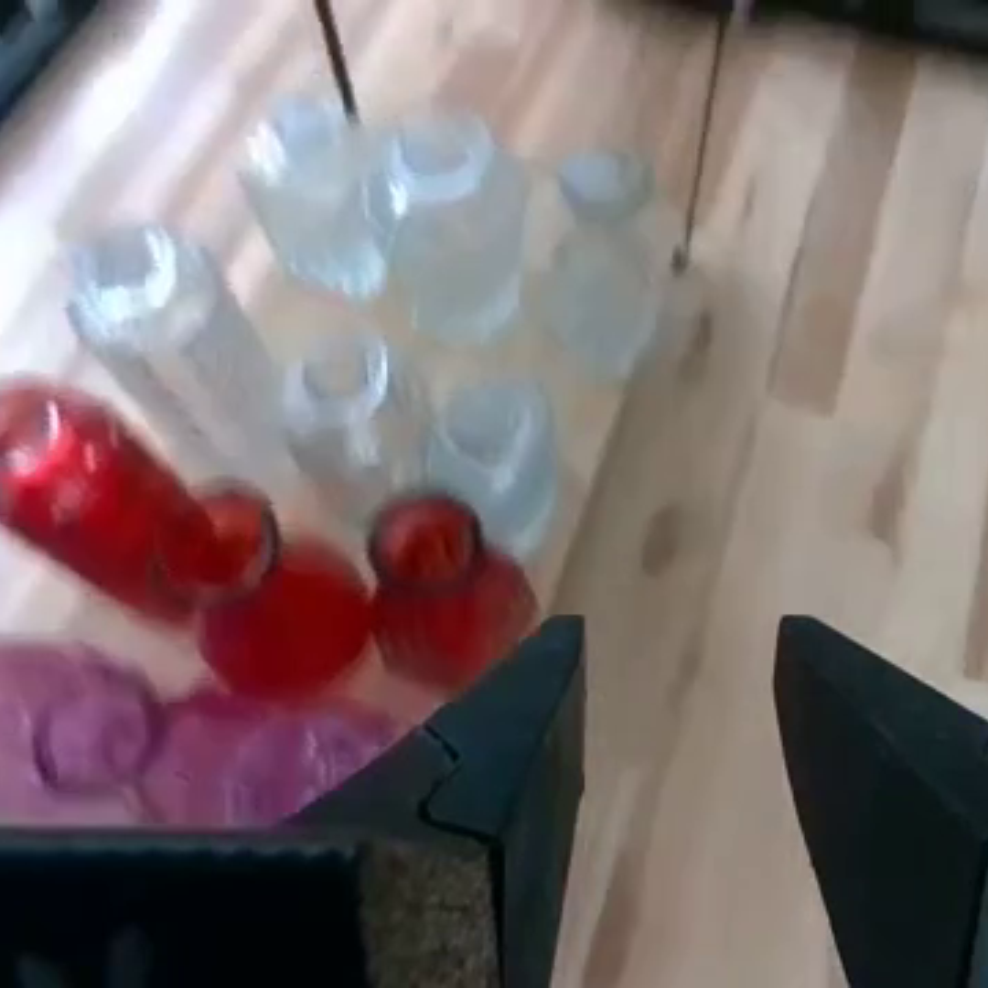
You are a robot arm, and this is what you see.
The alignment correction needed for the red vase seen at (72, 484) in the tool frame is 18 cm left and 4 cm down.
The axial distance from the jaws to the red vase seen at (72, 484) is 17 cm.
